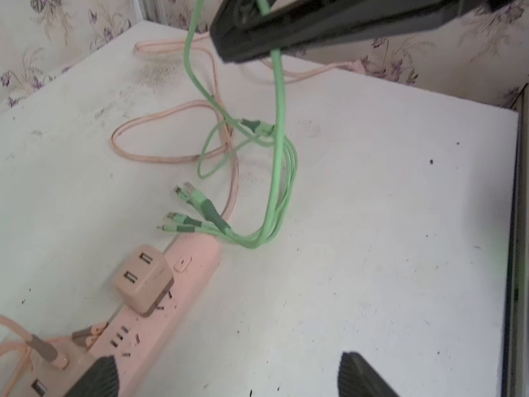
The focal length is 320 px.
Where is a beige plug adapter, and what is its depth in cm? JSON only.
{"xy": [143, 278], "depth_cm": 24.9}
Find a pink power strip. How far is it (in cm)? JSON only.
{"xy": [134, 337], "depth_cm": 26.6}
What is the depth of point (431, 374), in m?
0.26
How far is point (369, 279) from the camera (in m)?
0.31
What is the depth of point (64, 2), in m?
0.59
